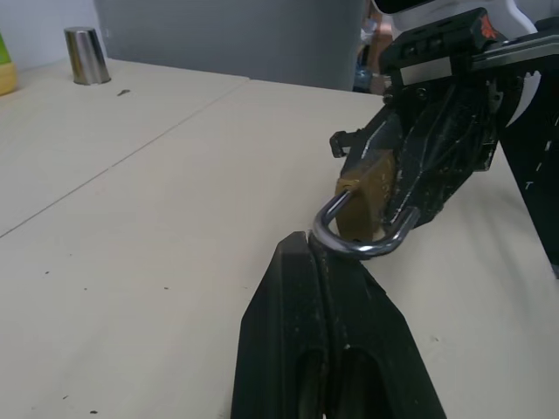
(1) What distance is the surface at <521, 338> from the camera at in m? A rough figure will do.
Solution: It's 0.19 m away.
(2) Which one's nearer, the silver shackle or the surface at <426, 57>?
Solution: The silver shackle is the nearer one.
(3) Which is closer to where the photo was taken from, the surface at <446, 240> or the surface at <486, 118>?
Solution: It looks like the surface at <486, 118> is nearer.
